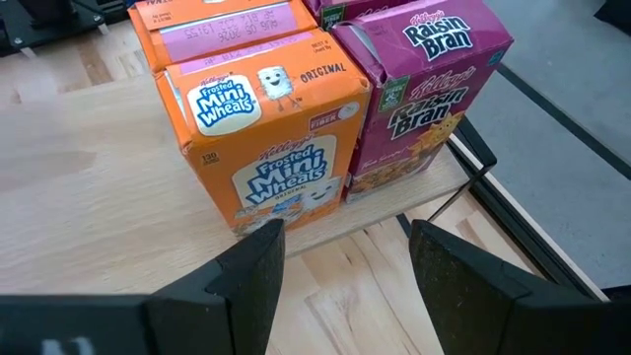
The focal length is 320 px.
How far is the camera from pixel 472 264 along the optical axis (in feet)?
0.235

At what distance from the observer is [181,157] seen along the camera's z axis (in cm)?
24.1

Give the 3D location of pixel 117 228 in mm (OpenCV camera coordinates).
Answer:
(-134, 33, 212)

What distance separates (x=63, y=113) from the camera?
253 mm

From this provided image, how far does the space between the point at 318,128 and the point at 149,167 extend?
163 mm

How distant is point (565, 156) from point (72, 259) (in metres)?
1.808

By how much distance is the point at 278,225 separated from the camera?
99mm

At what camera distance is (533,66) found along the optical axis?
174.2cm

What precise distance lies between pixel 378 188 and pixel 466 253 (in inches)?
6.26

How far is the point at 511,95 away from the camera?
162.8 cm

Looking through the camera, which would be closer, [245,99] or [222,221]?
[245,99]

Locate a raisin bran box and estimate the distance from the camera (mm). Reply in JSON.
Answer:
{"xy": [424, 84], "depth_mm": 143}

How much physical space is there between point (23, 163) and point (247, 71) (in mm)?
223

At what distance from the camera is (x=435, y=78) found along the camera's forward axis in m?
0.143

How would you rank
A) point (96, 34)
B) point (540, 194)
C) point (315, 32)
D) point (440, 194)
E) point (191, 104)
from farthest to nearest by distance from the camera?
point (540, 194)
point (96, 34)
point (440, 194)
point (315, 32)
point (191, 104)

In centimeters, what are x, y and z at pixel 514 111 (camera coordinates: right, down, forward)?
(96.9, -33.6, 157.3)

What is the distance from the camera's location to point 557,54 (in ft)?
5.900

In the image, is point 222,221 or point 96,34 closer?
point 222,221
